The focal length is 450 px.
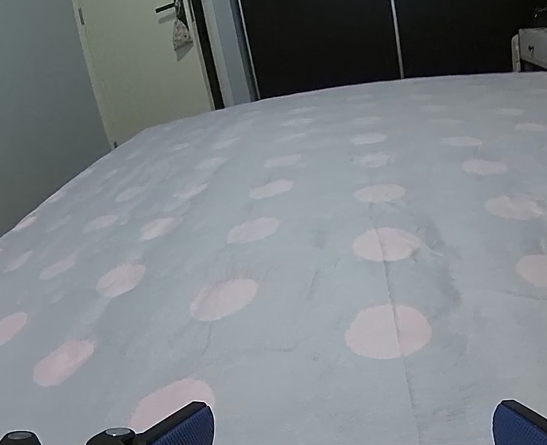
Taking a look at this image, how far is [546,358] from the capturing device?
0.901 feet

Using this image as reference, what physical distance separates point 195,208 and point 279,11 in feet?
6.392

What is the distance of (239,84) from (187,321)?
2.199m

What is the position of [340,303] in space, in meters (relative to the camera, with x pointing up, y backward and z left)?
(-0.072, -0.397, -0.060)

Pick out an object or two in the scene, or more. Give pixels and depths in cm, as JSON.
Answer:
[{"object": "bedspread", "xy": [293, 234], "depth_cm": 54.8}, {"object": "door", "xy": [136, 16], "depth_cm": 223.9}]

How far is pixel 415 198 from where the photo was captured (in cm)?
56.9

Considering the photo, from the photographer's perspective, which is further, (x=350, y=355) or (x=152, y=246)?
(x=152, y=246)

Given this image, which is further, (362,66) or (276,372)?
(362,66)

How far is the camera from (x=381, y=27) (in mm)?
2212

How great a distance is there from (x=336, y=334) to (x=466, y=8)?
7.570 feet

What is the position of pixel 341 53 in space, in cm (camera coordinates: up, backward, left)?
(92.6, -232.2, -33.3)

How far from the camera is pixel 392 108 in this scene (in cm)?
107.2

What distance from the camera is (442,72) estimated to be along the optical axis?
7.325 feet

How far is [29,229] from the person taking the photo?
91.3cm

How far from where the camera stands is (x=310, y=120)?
3.641 feet

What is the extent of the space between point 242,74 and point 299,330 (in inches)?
88.86

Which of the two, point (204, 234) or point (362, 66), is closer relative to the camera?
point (204, 234)

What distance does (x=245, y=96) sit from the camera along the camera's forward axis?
8.119ft
